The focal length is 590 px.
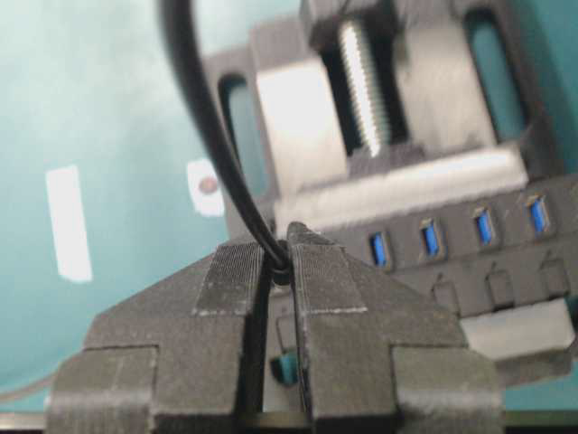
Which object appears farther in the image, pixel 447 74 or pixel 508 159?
pixel 447 74

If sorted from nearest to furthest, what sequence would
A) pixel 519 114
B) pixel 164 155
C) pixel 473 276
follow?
1. pixel 473 276
2. pixel 519 114
3. pixel 164 155

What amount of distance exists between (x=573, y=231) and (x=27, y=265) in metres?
0.267

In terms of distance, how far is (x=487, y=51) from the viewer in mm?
296

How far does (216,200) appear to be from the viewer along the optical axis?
1.003 ft

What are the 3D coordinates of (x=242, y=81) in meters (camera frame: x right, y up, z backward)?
(-0.023, 0.077, -0.315)

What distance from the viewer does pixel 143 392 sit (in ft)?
0.265

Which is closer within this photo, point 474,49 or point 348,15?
point 348,15

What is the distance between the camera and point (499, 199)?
229 millimetres

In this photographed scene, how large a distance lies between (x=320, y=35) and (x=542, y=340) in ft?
0.533

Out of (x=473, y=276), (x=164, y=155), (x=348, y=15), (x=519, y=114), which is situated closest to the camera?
(x=473, y=276)

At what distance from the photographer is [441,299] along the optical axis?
227mm

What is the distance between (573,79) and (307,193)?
0.150m

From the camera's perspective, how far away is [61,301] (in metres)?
0.310

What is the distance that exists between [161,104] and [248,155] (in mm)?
58

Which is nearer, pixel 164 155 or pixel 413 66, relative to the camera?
pixel 413 66

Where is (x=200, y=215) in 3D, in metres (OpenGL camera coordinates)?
(-0.045, 0.005, -0.306)

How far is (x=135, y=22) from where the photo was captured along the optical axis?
329 mm

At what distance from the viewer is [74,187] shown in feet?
1.049

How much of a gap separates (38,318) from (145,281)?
0.204 feet

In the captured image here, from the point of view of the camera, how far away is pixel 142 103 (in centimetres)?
32.1

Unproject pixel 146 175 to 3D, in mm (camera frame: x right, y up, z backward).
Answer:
(-74, 27, -314)

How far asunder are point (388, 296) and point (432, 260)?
0.129 metres
